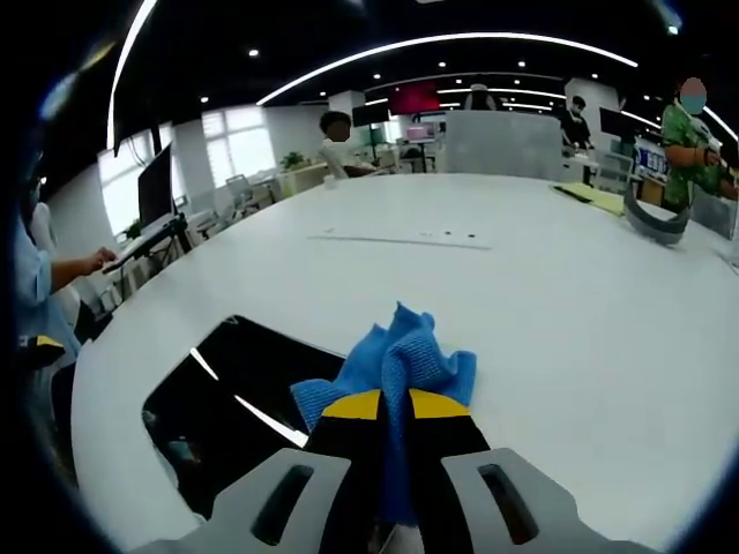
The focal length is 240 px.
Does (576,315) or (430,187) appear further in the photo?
(430,187)

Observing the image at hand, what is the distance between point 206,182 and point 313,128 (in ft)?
10.838

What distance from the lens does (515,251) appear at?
26.2cm

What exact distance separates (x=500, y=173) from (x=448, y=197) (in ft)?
1.545

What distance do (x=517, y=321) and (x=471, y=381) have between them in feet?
0.263

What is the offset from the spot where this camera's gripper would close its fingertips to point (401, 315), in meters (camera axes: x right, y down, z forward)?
(0.000, -0.036, 0.012)

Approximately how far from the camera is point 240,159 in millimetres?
3941

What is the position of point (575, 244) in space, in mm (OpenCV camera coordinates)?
(269, -54, 256)

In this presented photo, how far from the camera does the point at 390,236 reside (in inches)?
13.79

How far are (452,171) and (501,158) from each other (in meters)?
0.210

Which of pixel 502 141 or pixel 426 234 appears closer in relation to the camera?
pixel 426 234

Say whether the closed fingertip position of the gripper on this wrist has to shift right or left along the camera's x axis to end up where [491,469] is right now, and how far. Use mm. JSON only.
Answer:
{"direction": "right", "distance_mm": 20}

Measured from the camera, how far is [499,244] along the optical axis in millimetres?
283

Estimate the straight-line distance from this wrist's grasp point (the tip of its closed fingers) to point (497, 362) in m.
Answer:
0.067

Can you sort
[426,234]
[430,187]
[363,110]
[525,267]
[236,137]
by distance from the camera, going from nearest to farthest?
[525,267], [426,234], [430,187], [363,110], [236,137]

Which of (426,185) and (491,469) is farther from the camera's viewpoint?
(426,185)

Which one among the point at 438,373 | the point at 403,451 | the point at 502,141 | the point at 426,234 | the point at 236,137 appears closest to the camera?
the point at 403,451

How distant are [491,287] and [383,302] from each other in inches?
4.01

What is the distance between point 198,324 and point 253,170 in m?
5.346

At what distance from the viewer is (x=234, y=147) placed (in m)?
3.742

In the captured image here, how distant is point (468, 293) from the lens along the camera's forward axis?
211 millimetres

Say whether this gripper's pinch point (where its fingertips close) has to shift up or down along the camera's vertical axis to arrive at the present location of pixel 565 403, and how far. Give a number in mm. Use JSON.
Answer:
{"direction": "down", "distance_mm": 18}

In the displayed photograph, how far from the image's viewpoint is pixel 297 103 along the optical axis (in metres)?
4.773

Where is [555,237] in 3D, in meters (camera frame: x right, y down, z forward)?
(0.250, -0.066, 0.280)

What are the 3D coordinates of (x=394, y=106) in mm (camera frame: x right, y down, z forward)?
(148, -2165, 2401)

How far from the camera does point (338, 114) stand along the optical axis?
4.607 feet

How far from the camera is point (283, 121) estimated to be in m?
4.561
